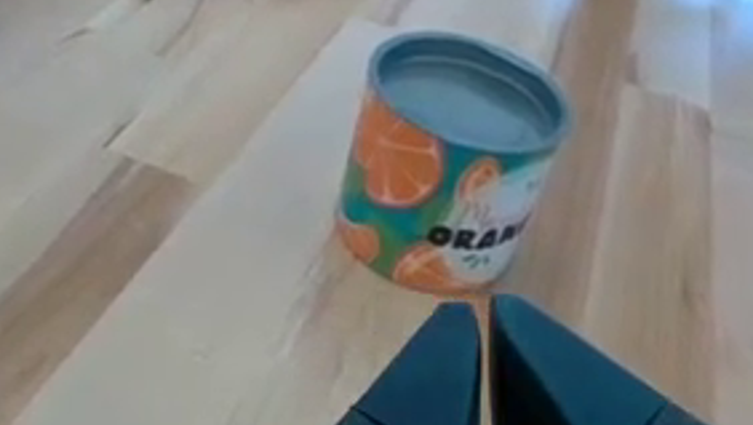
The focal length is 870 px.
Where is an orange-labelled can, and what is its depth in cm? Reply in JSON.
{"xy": [452, 199], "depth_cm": 25.3}
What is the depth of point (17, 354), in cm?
22.5
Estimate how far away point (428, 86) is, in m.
0.28
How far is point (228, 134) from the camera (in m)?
0.32
